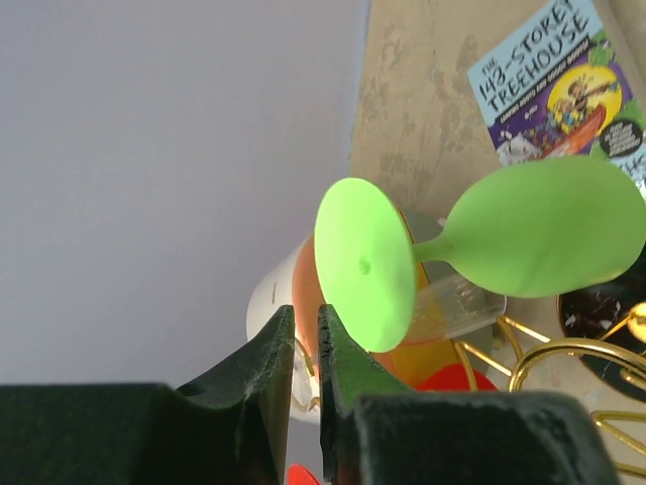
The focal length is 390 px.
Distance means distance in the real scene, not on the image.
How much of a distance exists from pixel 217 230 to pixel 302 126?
209 millimetres

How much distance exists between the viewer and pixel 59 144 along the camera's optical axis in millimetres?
455

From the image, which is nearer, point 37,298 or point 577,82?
point 577,82

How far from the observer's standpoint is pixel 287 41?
54.0 cm

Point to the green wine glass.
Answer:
[545,227]

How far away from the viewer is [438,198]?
516mm

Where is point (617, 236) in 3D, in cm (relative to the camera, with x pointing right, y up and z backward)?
(15.5, 0.5, -20.7)

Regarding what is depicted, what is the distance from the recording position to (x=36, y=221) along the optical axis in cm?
47.7

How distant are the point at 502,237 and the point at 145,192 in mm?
479

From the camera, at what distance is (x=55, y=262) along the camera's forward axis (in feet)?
1.660

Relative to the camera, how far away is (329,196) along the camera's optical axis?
18.1 centimetres

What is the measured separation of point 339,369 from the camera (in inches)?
3.32

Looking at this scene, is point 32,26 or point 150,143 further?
point 150,143

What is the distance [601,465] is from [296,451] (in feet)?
2.443

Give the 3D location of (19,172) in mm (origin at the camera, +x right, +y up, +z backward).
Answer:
(-356, 85, -447)

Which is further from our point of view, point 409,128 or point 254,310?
point 409,128

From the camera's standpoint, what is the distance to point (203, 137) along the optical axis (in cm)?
53.9

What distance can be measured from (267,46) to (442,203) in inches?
12.44
